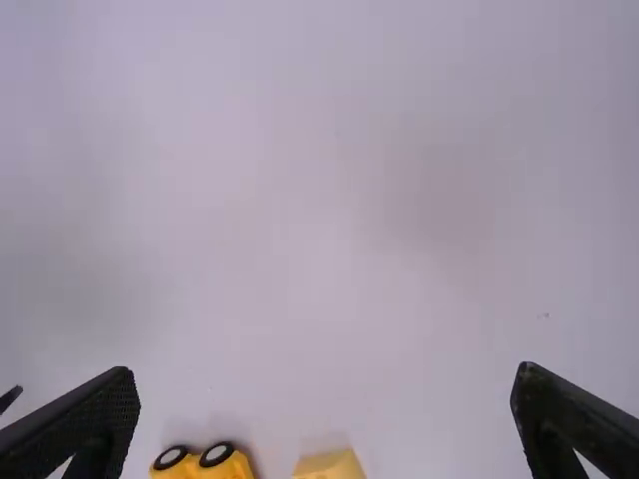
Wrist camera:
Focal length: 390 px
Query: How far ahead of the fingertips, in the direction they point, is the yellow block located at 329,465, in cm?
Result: Close to 11.5 cm.
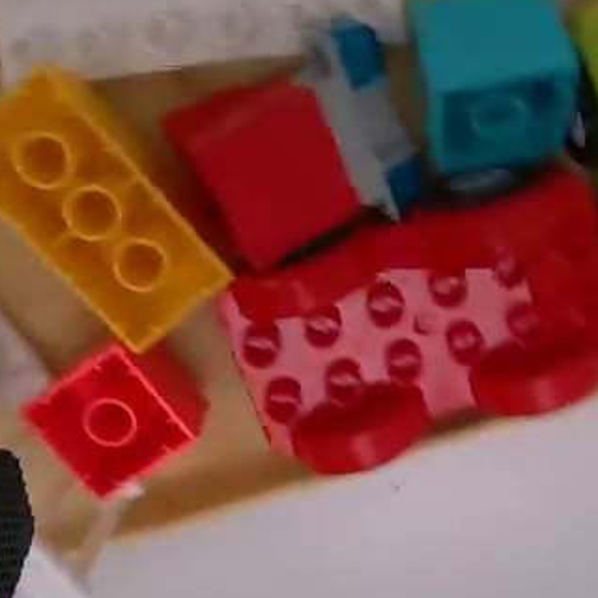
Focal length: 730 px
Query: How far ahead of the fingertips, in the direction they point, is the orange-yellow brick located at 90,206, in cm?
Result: Close to 8.6 cm.
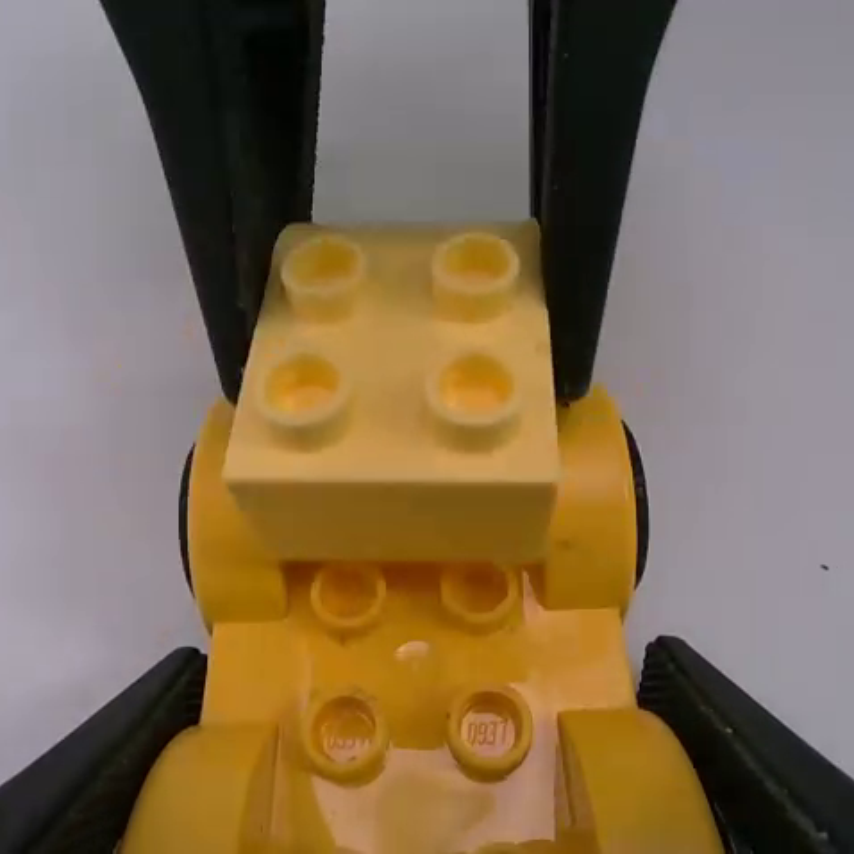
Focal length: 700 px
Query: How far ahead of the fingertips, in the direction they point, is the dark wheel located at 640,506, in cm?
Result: Close to 0.8 cm.
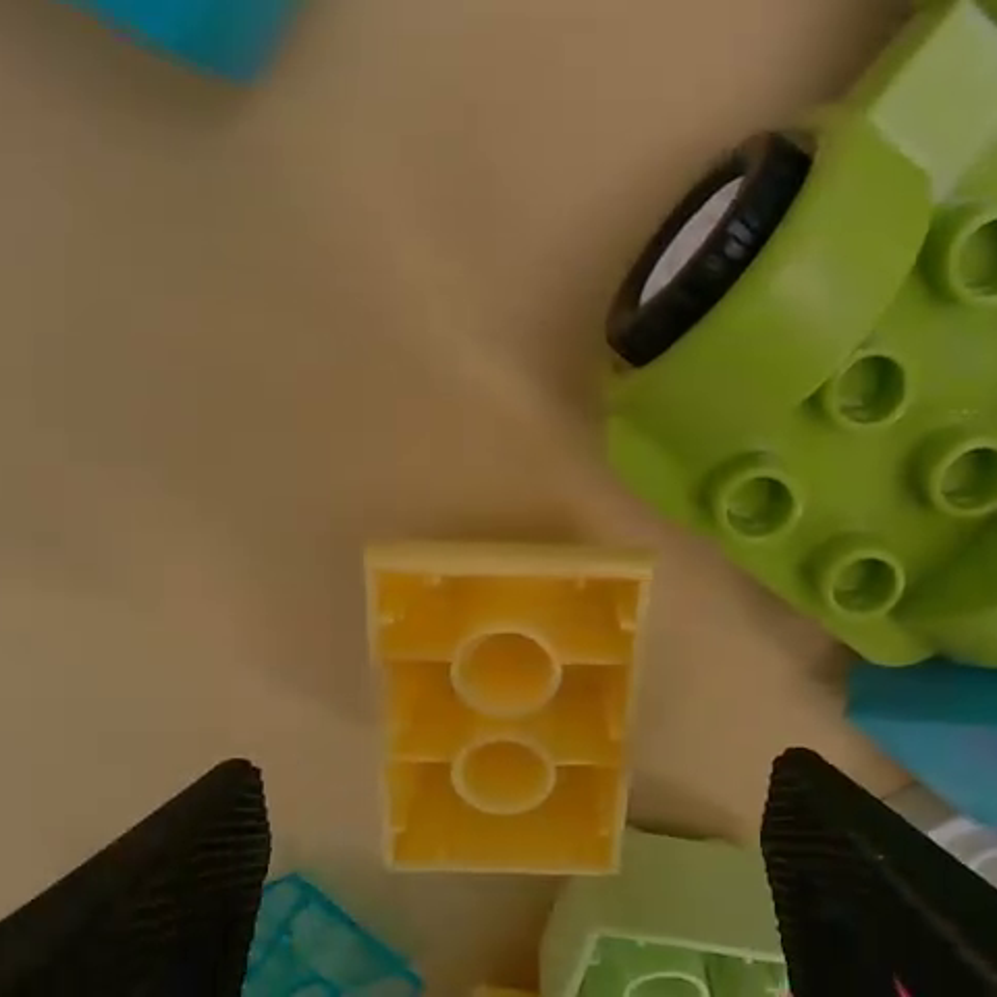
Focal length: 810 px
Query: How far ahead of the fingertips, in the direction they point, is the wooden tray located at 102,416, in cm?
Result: Close to 3.3 cm.
